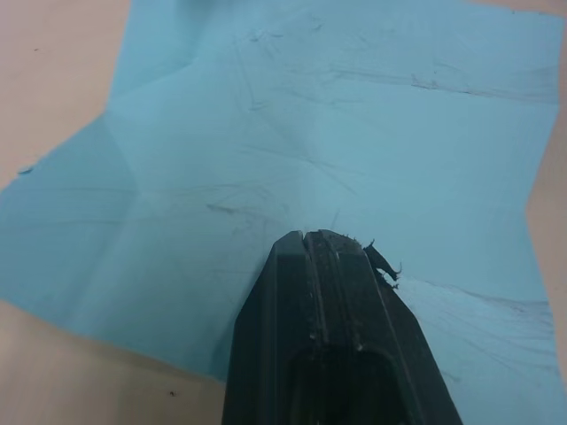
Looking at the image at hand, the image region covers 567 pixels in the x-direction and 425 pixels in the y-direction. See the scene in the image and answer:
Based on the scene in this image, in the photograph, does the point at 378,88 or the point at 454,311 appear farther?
the point at 378,88

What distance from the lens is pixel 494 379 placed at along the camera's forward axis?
81mm

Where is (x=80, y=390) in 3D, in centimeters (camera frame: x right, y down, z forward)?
(-4.9, 4.3, 8.3)

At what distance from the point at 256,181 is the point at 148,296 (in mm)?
44

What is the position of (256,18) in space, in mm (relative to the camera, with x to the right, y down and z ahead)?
(-10, -72, 128)

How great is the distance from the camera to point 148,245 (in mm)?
95

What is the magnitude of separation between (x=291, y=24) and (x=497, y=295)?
113 mm

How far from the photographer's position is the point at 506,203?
0.337 ft

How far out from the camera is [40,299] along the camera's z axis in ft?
0.28

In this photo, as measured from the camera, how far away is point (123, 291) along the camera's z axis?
8.8cm

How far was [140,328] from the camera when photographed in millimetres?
86

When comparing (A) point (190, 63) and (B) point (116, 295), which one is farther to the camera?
(A) point (190, 63)

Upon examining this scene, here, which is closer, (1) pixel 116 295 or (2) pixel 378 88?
(1) pixel 116 295

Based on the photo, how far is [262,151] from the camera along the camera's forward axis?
110 millimetres

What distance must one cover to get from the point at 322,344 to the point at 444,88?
0.336 feet

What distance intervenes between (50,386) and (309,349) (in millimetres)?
69

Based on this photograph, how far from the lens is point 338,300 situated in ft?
0.20

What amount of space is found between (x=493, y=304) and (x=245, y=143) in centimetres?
8.4

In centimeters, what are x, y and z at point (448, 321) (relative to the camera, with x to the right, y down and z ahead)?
(4.1, 2.7, 8.6)

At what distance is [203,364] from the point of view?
0.270 ft

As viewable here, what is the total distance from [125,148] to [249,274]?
0.06 meters
